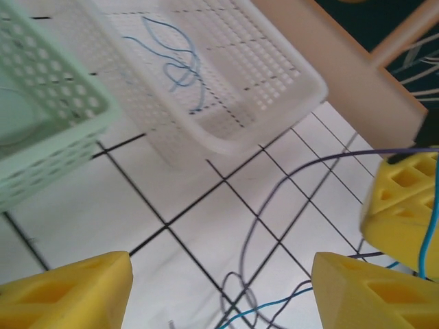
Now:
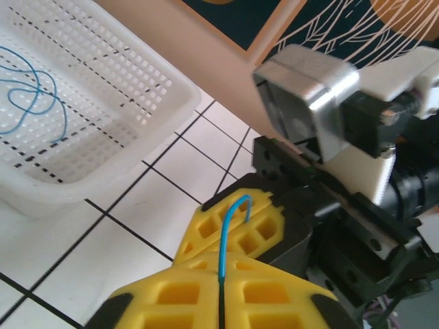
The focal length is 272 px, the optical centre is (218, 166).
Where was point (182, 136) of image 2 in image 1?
[293, 128]
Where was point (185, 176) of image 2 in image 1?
[292, 165]
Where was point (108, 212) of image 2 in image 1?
[226, 179]
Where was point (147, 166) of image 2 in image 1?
[261, 148]
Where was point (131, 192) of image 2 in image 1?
[245, 167]
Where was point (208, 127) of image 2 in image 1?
[316, 124]
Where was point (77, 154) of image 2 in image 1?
[208, 125]
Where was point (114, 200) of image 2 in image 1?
[231, 170]
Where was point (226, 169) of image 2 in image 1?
[329, 167]
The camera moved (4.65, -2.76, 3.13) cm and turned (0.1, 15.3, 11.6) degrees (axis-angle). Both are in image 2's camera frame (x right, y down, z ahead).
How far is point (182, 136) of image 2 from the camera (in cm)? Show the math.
Match in image 1: (293, 128)
Lens distortion: small
Without the rotation = (293, 128) rotated by (-0.1, -15.3, -11.6) degrees = (210, 123)
Shift in x = 210 − 182 = 28 px
Pixels from centre = 210 − 218 = -8 px
Depth = (focal length × move right − pixels from centre × move ahead) ÷ shift = (272 × 4.65 − (-8) × 3.13) ÷ 28 = (1264.8 − (-25.04)) ÷ 28 = 1289.84 ÷ 28 = 46.1 cm
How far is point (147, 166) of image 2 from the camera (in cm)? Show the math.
Match in image 1: (261, 148)
Lens distortion: small
Without the rotation = (261, 148) rotated by (-0.1, -15.3, -11.6) degrees = (184, 148)
Shift in x = 184 − 147 = 37 px
Pixels from centre = 184 − 218 = -34 px
Depth = (focal length × move right − pixels from centre × move ahead) ÷ shift = (272 × 4.65 − (-34) × 3.13) ÷ 37 = (1264.8 − (-106.42)) ÷ 37 = 1371.22 ÷ 37 = 37.1 cm
